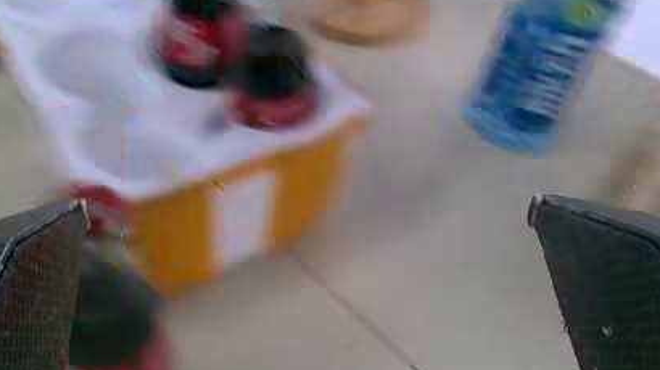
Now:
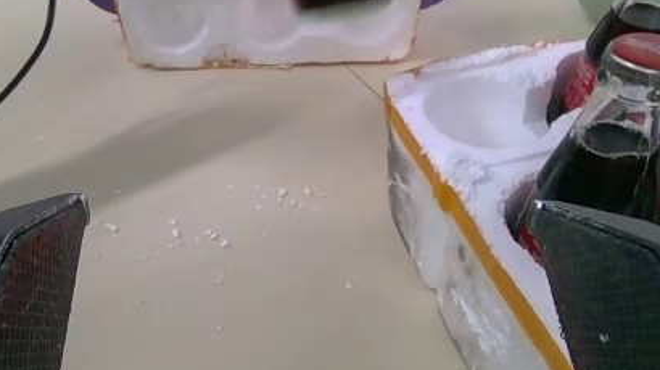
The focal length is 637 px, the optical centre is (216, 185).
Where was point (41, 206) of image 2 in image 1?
on the gripper
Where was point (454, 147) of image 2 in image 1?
[6, 15]
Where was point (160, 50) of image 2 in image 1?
out of view
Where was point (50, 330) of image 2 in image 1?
on the gripper
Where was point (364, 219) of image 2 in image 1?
out of view
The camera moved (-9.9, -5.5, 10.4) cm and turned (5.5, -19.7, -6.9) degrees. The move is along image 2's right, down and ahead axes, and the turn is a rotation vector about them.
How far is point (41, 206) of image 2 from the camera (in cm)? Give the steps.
Match in image 1: it moves with the camera, so can't triangulate
Estimated depth ≈ 9.2 cm
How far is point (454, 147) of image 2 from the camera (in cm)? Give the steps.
Match in image 1: (6, 15)
Lens distortion: small
With the camera's turn undone = (6, 15) rotated by (-5.5, 19.7, 6.9) degrees = (250, 76)
Disparity in x = 250 - 454 = -204 px
Pixels from centre = 250 - 216 = 34 px
Depth = (focal length · move right - pixels from centre · move ahead) / disparity = (637 · (-9.9) - 34 · 10.4) / (-204) = (-6306.3 - 353.6) / (-204) = -6659.9 / (-204) = 32.6 cm
